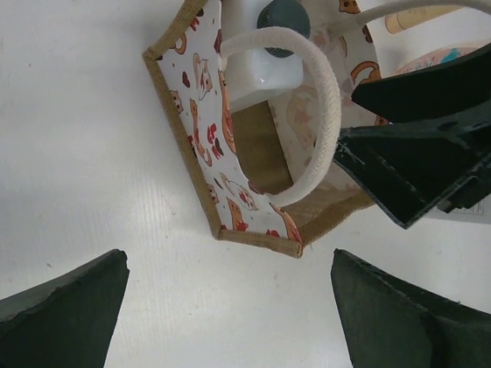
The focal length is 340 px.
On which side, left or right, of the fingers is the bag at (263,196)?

right

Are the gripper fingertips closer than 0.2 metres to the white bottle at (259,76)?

yes

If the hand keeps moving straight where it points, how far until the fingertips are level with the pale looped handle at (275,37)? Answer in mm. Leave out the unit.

100

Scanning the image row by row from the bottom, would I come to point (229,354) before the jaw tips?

yes

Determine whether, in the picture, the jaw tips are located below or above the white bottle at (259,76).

below

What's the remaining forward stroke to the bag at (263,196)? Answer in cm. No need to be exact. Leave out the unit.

9

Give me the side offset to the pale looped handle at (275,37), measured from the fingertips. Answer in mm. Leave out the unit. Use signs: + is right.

22

